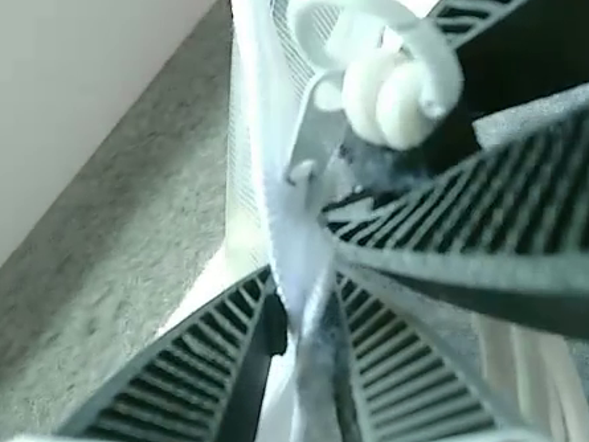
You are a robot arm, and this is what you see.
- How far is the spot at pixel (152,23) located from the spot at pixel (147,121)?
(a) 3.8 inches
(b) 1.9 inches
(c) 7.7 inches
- a
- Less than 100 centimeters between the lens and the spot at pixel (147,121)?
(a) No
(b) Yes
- b
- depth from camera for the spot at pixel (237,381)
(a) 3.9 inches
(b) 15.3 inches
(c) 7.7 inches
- a
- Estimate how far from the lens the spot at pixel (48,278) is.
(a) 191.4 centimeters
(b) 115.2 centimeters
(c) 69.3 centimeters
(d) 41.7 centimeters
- d
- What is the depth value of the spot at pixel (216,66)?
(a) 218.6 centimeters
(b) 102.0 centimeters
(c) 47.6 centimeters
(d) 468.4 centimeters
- c
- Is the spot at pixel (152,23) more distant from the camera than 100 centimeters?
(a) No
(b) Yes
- a
